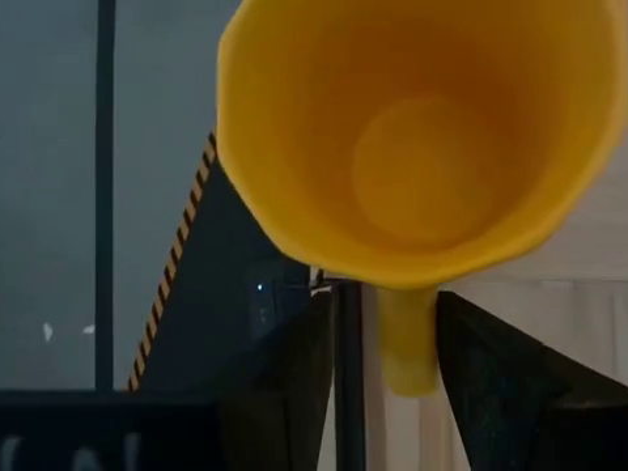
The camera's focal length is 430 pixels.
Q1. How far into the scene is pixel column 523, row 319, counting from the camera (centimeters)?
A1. 28.5 centimeters.

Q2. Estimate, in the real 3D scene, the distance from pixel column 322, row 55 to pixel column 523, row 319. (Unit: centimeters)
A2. 25.2 centimeters.

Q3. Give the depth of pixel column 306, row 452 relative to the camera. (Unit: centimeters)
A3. 7.1 centimeters.

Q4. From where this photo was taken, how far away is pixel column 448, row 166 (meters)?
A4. 0.124 meters.

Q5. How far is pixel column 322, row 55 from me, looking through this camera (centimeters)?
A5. 10.9 centimeters.

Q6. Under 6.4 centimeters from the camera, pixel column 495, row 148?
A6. No.

